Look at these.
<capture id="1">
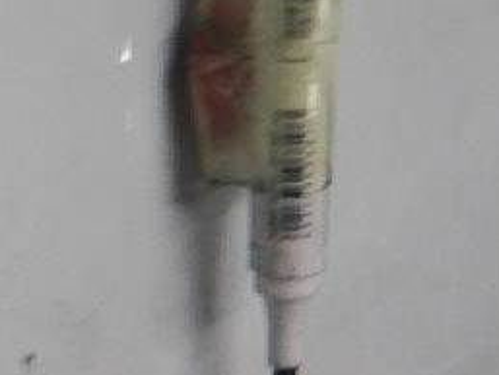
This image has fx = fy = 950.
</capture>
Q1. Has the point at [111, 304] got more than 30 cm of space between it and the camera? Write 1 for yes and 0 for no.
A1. 0

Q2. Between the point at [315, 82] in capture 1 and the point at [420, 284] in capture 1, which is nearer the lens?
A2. the point at [315, 82] in capture 1

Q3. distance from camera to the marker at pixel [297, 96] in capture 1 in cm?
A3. approximately 16.5 cm

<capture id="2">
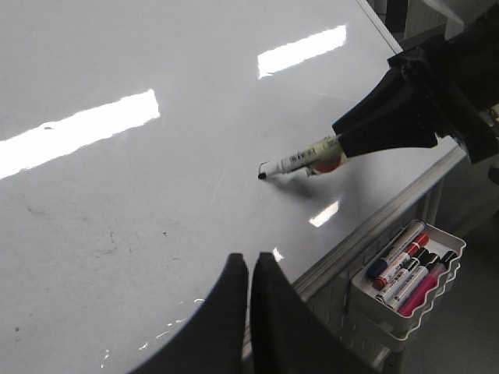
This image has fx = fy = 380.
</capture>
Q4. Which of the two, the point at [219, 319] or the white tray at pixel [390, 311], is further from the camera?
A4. the white tray at pixel [390, 311]

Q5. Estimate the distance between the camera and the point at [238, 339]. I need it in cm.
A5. approximately 7.1 cm

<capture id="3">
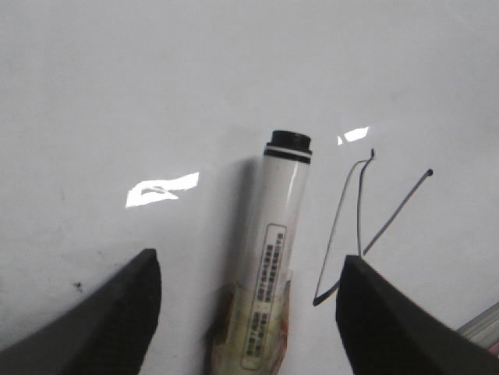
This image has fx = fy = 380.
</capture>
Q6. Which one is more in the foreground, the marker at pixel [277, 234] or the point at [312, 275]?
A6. the marker at pixel [277, 234]

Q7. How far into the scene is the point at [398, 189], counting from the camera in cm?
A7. approximately 16.3 cm

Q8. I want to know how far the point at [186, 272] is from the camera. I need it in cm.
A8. approximately 12.2 cm

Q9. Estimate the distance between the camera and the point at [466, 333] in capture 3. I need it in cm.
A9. approximately 20.1 cm

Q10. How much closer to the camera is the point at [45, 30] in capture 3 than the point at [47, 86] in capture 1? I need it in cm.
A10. 6.2 cm

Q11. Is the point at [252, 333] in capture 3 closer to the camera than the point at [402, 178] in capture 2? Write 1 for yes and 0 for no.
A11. 1

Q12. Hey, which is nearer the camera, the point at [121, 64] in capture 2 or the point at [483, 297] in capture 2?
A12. the point at [121, 64] in capture 2

